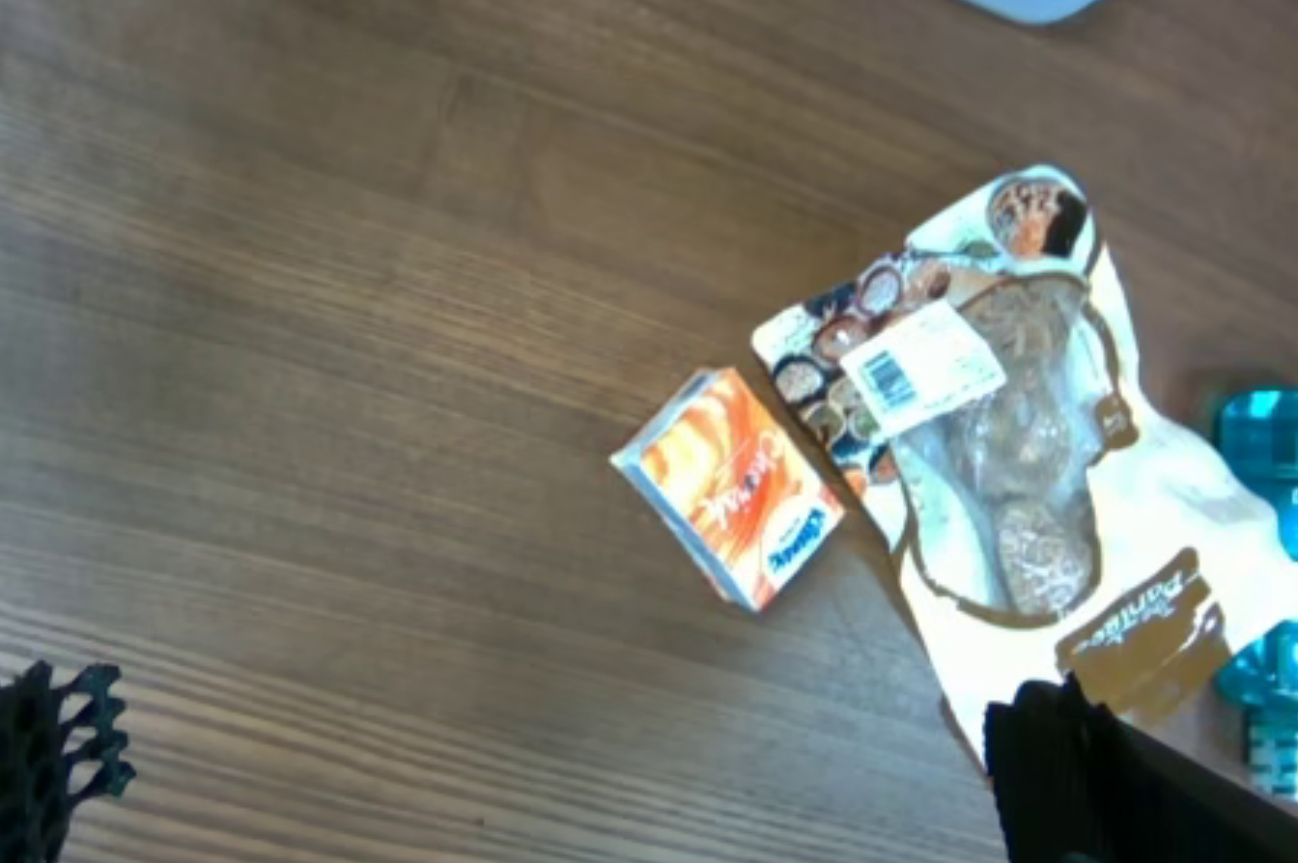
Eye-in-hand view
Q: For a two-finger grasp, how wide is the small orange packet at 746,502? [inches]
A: Approximately 2.1in.
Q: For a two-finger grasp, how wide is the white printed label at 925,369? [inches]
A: Approximately 2.0in.
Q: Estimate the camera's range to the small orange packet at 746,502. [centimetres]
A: Depth: 32.9cm.
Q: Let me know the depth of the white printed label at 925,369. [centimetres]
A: Looks like 35.2cm.
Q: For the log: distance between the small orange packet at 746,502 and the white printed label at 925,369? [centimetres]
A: Around 9.0cm.
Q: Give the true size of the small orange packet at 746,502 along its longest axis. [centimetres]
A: 7.5cm, roughly.
